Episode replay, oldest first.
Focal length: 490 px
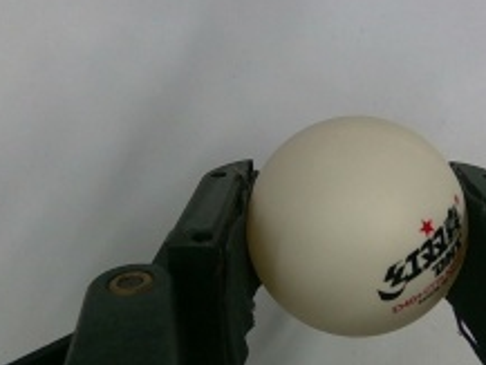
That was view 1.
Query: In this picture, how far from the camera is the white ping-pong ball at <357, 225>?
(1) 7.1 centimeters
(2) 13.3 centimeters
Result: (1) 7.1 centimeters
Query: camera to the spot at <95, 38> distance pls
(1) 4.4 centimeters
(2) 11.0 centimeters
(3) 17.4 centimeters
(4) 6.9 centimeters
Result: (3) 17.4 centimeters
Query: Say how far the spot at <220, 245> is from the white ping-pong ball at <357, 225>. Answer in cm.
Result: 2.1 centimeters
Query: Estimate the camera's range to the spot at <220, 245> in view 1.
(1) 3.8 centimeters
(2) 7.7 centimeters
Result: (2) 7.7 centimeters
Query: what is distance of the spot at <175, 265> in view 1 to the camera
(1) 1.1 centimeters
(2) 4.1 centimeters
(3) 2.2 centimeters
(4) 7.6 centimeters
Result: (4) 7.6 centimeters
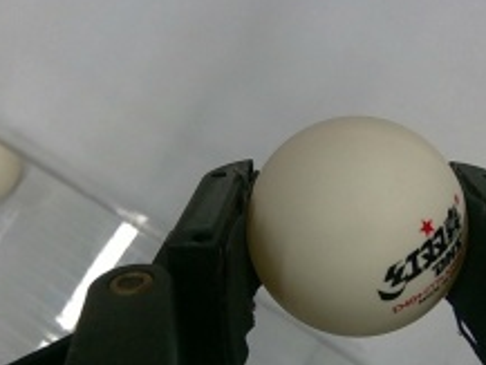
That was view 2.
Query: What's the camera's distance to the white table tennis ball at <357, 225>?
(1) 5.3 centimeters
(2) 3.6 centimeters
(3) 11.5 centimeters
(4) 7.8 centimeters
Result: (4) 7.8 centimeters
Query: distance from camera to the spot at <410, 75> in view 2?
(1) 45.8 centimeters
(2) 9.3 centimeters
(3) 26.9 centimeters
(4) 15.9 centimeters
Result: (3) 26.9 centimeters
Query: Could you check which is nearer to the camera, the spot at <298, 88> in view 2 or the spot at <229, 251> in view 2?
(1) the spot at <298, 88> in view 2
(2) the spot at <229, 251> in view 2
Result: (2) the spot at <229, 251> in view 2
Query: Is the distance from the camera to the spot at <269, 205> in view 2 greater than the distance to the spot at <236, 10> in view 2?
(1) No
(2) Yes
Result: (1) No
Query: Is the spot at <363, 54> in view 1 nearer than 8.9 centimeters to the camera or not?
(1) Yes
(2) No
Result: (2) No
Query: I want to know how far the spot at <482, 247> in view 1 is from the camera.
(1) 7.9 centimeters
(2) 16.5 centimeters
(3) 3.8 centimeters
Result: (1) 7.9 centimeters
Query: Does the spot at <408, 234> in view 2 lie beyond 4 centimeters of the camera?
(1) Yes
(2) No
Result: (1) Yes
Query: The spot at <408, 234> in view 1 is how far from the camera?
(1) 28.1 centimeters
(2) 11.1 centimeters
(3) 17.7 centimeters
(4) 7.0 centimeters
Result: (4) 7.0 centimeters
